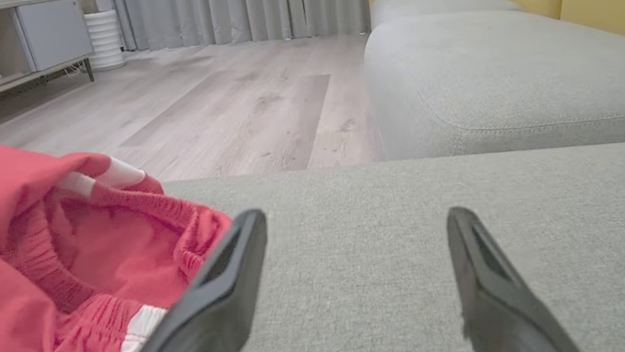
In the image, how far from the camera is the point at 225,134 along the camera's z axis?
5.612 feet

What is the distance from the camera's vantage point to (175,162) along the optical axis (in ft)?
4.926

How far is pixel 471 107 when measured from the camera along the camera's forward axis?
25.23 inches

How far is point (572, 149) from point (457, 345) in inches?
11.64

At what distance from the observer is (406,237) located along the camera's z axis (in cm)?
29.4

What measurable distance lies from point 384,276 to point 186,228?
0.139m

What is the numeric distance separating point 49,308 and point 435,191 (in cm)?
26.3

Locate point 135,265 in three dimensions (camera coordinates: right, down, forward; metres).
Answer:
(-0.106, 0.055, 0.282)

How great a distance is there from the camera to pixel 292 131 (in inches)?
65.14

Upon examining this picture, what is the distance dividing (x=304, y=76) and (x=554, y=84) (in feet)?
6.117

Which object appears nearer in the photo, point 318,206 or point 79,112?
point 318,206

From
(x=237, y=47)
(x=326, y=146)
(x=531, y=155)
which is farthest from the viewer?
(x=237, y=47)

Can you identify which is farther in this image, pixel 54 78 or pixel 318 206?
pixel 54 78

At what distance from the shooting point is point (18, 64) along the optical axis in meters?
2.352

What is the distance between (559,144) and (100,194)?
0.549 meters

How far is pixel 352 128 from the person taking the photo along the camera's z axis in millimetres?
1625

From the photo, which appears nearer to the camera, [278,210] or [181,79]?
[278,210]

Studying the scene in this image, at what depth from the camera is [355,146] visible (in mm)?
1461

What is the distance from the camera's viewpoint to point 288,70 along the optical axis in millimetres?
2587

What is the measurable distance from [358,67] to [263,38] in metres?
1.482

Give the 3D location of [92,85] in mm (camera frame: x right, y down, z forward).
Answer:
(-1273, -528, 2752)

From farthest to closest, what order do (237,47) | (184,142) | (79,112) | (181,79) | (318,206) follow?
(237,47) → (181,79) → (79,112) → (184,142) → (318,206)

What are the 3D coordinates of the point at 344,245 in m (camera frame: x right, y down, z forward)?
(0.021, 0.046, 0.298)
